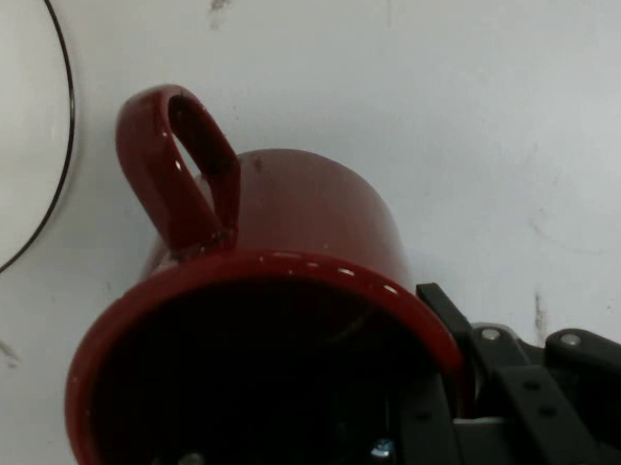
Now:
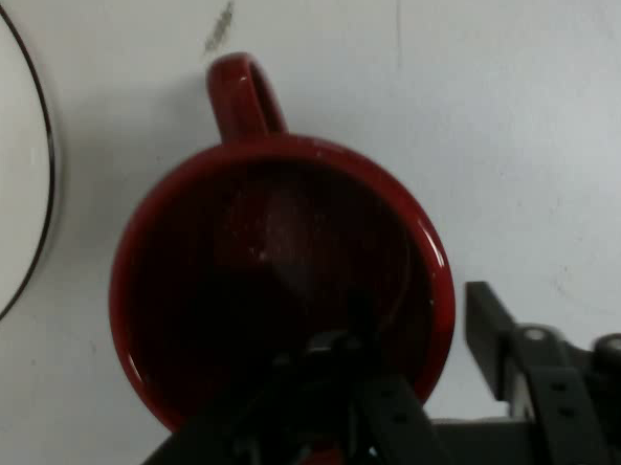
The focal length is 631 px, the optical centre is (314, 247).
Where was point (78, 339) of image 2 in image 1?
[95, 279]
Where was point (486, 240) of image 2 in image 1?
[468, 186]
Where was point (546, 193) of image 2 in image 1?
[523, 141]
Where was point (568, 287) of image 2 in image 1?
[544, 229]
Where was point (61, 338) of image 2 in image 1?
[80, 278]
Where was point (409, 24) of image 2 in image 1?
out of view
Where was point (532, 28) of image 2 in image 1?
out of view
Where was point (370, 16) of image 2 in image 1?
out of view
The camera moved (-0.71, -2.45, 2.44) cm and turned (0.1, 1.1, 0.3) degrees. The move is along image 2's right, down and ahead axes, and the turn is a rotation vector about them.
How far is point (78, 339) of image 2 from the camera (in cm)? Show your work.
Match in image 1: (95, 279)
Lens distortion: small
Without the rotation = (95, 279) rotated by (-0.1, -1.1, -0.3) degrees = (81, 282)
Disparity in y = 282 - 339 = -57 px
Pixels from centre = 282 - 247 = 35 px
Depth = (focal length · move down - pixels from centre · move ahead) / disparity = (631 · (-2.45) - 35 · 2.44) / (-57) = (-1545.95 - 85.4) / (-57) = -1631.35 / (-57) = 28.6 cm
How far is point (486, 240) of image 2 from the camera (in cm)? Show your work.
Match in image 1: (468, 186)
Lens distortion: small
Without the rotation = (468, 186) rotated by (-0.1, -1.1, -0.3) degrees = (455, 187)
Disparity in y = 187 - 240 = -53 px
Pixels from centre = 187 - 247 = -60 px
Depth = (focal length · move down - pixels from centre · move ahead) / disparity = (631 · (-2.45) - (-60) · 2.44) / (-53) = (-1545.95 - (-146.4)) / (-53) = -1399.55 / (-53) = 26.4 cm
